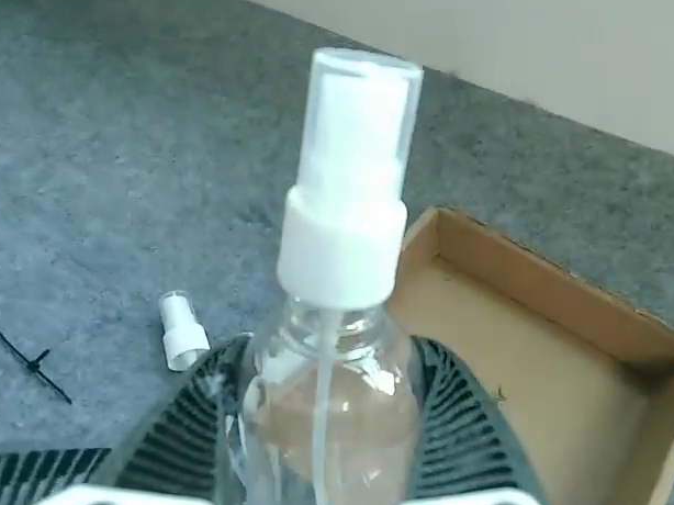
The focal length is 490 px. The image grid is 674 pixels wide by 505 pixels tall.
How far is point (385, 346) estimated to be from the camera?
102mm

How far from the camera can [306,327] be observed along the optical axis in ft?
0.314

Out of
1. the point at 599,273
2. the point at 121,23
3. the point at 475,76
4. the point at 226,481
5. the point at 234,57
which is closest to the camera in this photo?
the point at 226,481

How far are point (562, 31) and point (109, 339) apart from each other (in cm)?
34.8

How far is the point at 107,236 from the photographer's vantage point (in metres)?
0.327

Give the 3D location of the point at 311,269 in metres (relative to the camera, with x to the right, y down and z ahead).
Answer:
(-0.005, 0.003, 0.089)

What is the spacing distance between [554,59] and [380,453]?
336 millimetres

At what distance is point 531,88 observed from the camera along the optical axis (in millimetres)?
373

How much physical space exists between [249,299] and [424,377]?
20.1cm

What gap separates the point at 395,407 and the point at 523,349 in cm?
19.1

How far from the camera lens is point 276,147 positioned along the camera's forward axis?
1.204 ft

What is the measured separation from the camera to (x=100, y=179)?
35.6 centimetres

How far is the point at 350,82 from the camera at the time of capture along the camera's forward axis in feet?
0.250

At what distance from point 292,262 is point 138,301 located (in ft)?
0.775

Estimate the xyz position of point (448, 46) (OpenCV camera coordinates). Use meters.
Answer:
(0.088, -0.163, 0.391)

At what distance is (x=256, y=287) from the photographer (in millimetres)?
300

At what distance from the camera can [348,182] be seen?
0.082 metres

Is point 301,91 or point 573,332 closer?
point 573,332

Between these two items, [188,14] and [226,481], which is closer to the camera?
[226,481]

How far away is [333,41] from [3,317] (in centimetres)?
32.8

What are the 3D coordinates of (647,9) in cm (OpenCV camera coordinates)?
(18.6, -14.6, 29.3)

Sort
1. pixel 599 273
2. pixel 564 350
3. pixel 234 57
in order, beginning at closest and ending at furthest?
pixel 564 350 < pixel 599 273 < pixel 234 57
